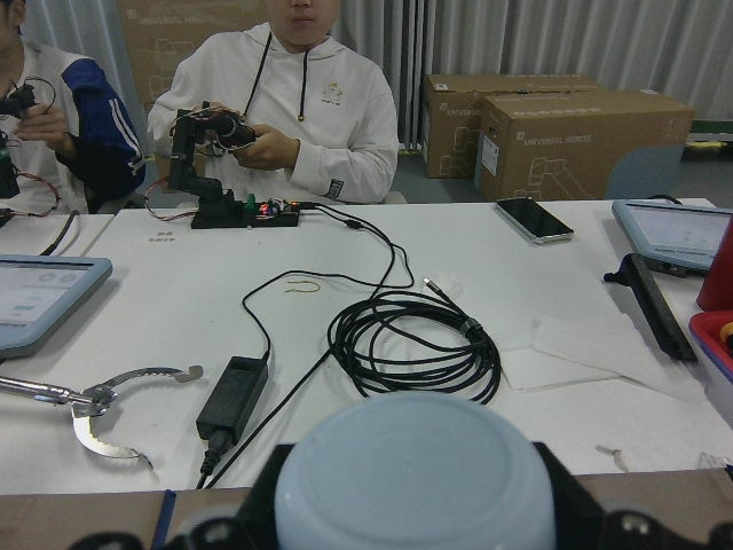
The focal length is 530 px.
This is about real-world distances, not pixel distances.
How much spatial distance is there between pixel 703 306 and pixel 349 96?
0.889 m

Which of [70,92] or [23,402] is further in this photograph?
[70,92]

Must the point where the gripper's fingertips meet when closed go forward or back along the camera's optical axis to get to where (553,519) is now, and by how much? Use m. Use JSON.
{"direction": "back", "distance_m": 0.045}

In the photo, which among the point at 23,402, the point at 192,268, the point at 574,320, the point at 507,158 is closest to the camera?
the point at 23,402

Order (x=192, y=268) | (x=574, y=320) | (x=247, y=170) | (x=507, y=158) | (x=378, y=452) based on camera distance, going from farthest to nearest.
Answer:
(x=507, y=158), (x=247, y=170), (x=192, y=268), (x=574, y=320), (x=378, y=452)

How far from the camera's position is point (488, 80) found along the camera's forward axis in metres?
2.920

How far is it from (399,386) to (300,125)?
32.23 inches

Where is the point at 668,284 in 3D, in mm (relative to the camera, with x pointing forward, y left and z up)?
(827, -465, -15)

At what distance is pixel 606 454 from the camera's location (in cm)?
56.9

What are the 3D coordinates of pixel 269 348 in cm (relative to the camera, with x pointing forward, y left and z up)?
(70.2, 13.1, -9.7)

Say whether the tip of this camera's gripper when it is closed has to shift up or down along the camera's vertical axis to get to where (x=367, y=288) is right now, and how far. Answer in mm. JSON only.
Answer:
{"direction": "up", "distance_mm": 37}

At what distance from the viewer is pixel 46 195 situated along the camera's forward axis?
1101mm

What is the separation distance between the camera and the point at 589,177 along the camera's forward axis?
2575 mm

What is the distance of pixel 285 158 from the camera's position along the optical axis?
1.215 m

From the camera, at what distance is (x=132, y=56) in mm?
2477

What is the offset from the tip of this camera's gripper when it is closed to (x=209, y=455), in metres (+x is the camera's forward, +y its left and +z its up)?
(0.385, 0.175, -0.127)

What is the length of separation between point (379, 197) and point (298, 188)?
0.729 ft

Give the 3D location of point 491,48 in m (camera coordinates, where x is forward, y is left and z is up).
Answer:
(3.013, -0.695, 1.281)

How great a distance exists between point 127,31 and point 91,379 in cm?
227.9

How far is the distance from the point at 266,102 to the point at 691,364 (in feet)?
3.361

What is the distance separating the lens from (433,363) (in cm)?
67.9

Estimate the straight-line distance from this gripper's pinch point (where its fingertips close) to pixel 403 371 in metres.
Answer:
0.512

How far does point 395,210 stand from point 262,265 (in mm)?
305

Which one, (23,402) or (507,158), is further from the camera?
(507,158)

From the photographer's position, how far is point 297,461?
0.399 feet

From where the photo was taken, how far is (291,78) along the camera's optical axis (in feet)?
4.158
